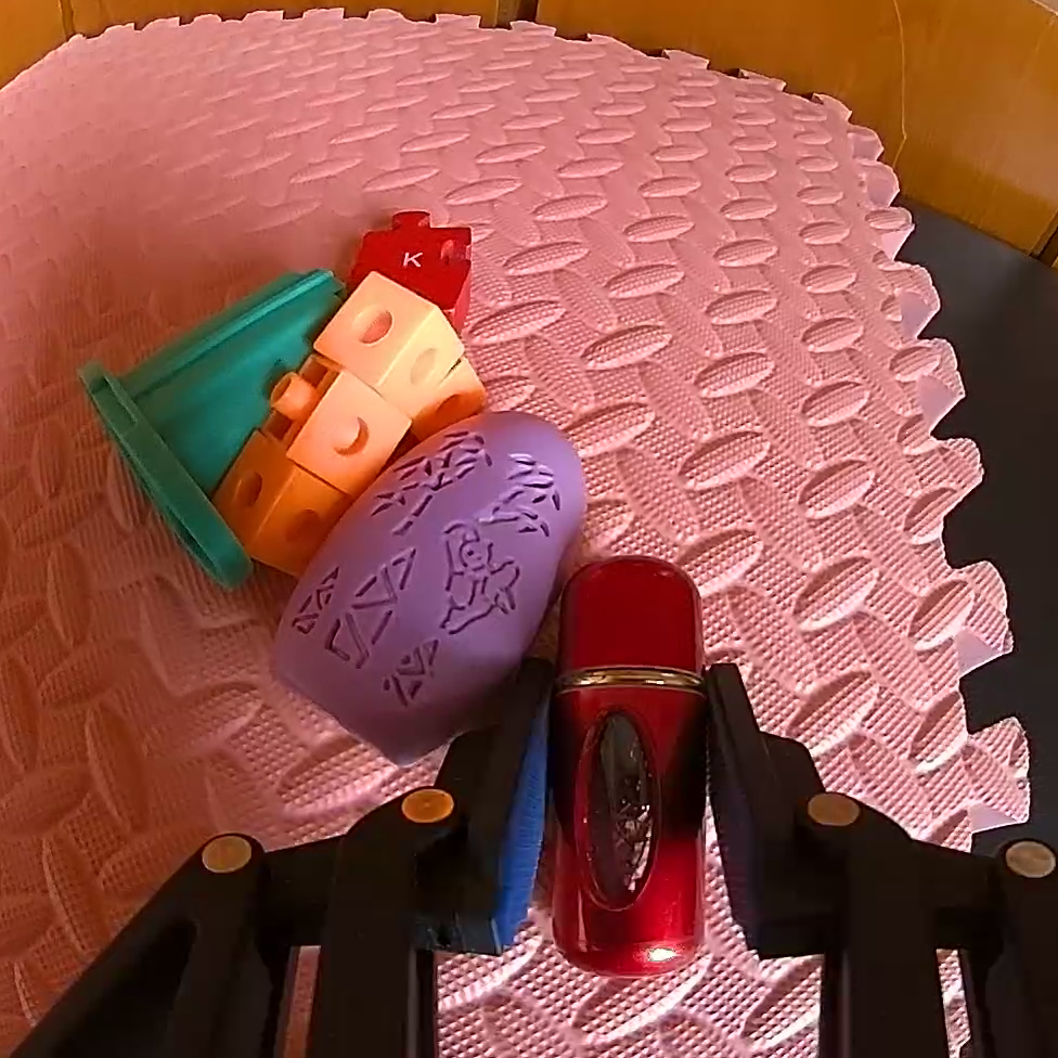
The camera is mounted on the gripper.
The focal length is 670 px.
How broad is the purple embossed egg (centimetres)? 3.9 cm
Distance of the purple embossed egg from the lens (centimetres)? 10.4 cm
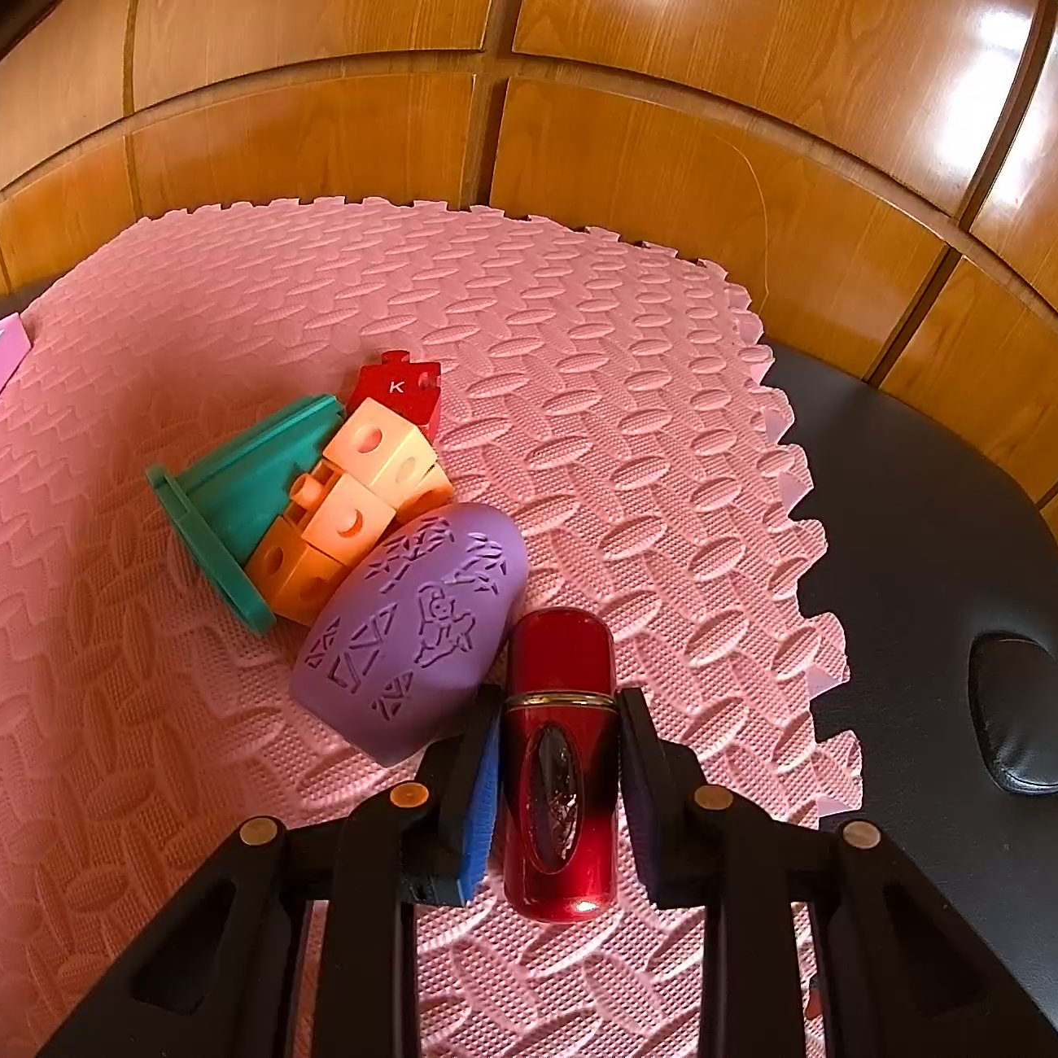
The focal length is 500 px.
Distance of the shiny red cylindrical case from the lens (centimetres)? 10.4 cm
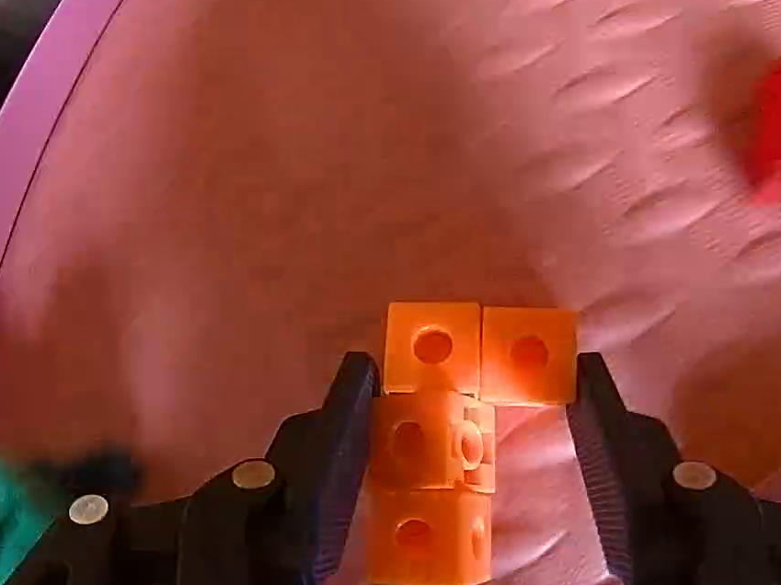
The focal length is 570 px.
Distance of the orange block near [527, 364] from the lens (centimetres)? 11.1 cm
